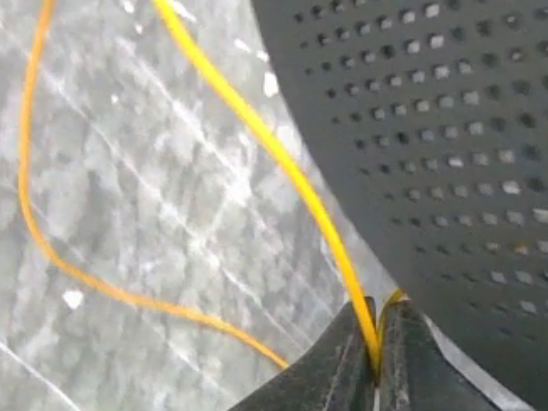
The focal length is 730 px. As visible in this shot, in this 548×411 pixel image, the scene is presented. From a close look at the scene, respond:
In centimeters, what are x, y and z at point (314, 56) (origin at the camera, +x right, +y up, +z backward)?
(0.7, 2.4, -12.0)

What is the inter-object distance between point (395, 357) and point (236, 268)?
19.5 cm

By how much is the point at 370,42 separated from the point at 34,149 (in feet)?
0.66

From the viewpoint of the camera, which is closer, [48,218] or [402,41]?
[402,41]

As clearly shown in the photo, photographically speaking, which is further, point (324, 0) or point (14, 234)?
point (14, 234)

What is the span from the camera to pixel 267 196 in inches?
11.94

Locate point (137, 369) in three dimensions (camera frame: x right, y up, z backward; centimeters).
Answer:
(-5.0, -6.2, -28.7)

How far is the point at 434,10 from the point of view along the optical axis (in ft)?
0.32

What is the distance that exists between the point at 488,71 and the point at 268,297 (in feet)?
0.71

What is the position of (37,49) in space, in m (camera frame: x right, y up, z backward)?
(-0.084, 0.056, -0.288)

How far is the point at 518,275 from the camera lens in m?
0.10

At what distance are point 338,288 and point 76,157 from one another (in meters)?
0.11

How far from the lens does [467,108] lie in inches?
3.77

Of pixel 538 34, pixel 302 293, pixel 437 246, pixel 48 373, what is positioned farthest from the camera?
pixel 302 293

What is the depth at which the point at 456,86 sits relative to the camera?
97 millimetres

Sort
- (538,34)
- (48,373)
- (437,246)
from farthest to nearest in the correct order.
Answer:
(48,373) → (437,246) → (538,34)

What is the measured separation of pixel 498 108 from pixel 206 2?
0.23 meters

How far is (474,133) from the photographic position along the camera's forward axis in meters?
0.10

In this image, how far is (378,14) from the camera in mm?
105

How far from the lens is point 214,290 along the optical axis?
0.970 ft

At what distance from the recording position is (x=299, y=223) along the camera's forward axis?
1.003 feet

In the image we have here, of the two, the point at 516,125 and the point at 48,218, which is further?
the point at 48,218
